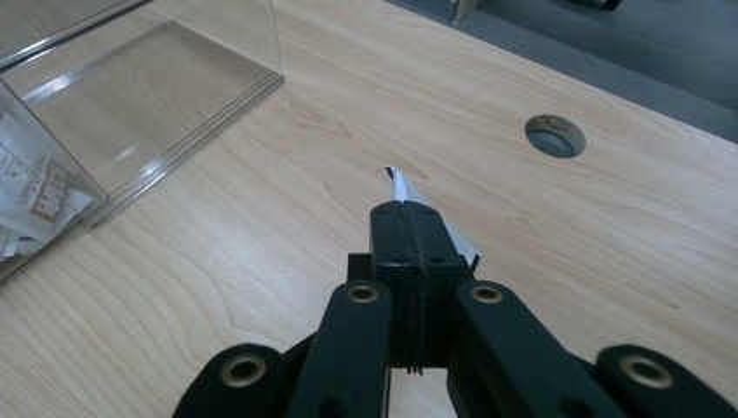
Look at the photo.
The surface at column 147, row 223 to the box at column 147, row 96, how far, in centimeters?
13.1

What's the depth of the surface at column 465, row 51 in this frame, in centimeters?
37.0

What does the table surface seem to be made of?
Light-coloured wood or wood laminate

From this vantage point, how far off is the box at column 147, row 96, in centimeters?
31.7

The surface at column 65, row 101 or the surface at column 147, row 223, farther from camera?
surface at column 65, row 101

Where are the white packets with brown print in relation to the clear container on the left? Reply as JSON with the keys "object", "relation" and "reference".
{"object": "white packets", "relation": "in", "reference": "clear container"}

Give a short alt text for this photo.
Black robot gripper holding a small white item above a desk

